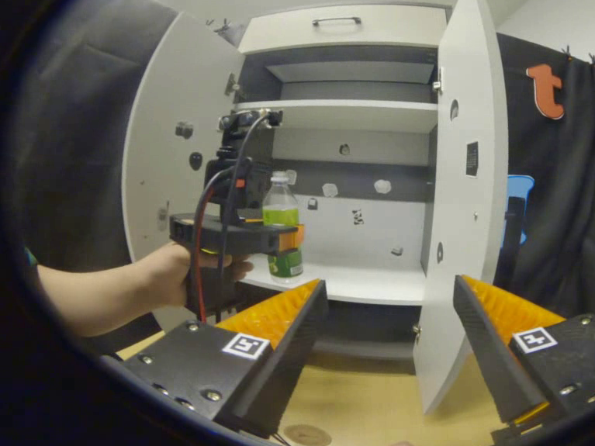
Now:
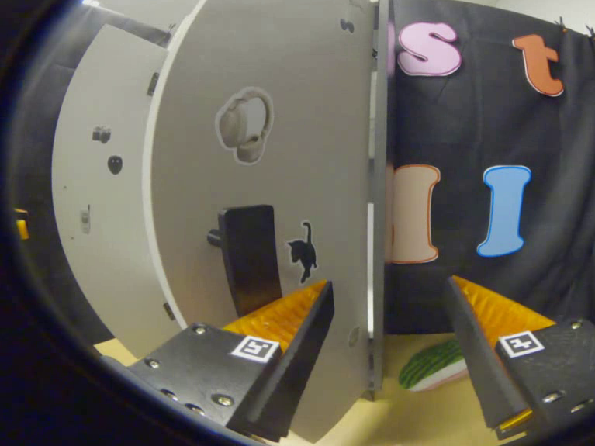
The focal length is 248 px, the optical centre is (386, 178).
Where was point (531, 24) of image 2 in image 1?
[542, 53]
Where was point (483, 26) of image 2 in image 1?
[503, 56]
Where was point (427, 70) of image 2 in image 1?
hidden
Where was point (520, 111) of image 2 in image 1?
[527, 131]
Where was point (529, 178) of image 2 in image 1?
[532, 186]
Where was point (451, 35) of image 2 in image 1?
hidden
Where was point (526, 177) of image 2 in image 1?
[530, 185]
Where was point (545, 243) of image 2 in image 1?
[541, 241]
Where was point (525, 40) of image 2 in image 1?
[536, 70]
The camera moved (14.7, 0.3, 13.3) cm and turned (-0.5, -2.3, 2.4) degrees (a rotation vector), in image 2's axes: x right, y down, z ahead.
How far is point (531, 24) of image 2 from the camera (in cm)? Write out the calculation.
Match in image 1: (542, 53)
Lens distortion: too large to triangulate
Estimated depth ≈ 63.4 cm
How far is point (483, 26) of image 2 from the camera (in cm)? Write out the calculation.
Match in image 1: (503, 56)
Lens distortion: too large to triangulate
Estimated depth ≈ 63.5 cm
